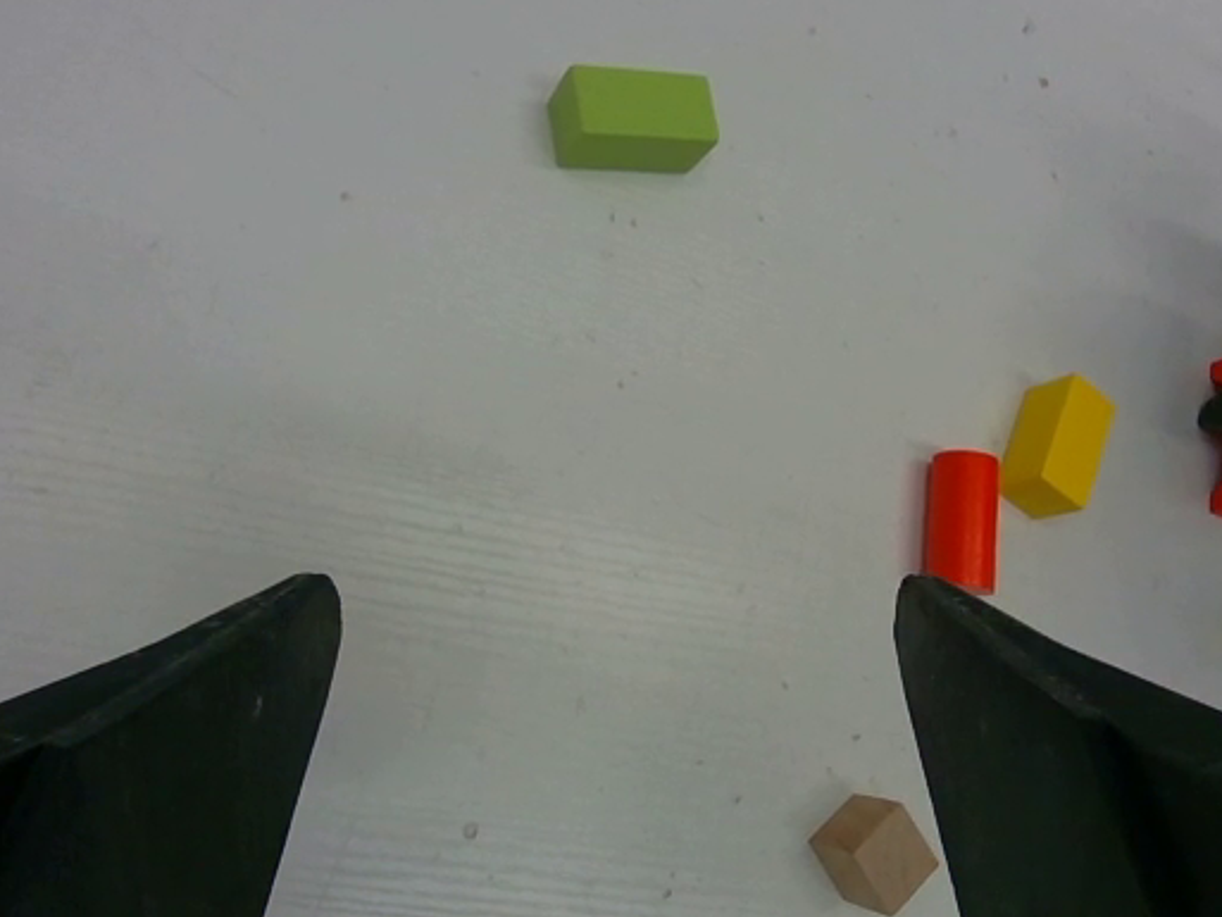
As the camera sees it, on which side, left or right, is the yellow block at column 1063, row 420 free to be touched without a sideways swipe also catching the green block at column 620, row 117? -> right
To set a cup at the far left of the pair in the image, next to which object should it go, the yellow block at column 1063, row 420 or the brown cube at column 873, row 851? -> the brown cube
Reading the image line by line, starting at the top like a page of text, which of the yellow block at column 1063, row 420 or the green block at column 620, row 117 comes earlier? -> the green block
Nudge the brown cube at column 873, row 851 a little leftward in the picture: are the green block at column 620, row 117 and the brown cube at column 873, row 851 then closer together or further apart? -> closer together
